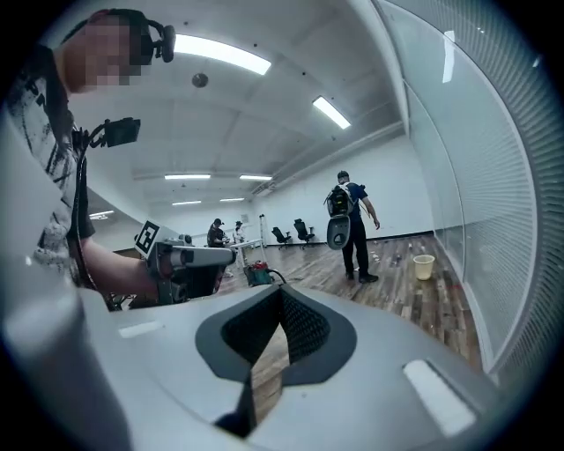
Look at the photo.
Is point [333, 157] more remote from the camera than point [223, 167]? Write 1 for yes and 0 for no.
Answer:
0
From this vantage point, how far off is point [198, 111] (m)?
Answer:
around 2.08 meters
Compare point [277, 193] with point [293, 264]: which one is closer to the camera?
Answer:
point [293, 264]
Distance of point [198, 111] relative to point [333, 157] (m)?
Answer:
around 3.56 meters
How much distance separates the camera from point [321, 154] (m)?
Answer:
around 4.03 meters
What distance separates point [354, 197] from the camera (m)?
Answer:
around 1.70 meters
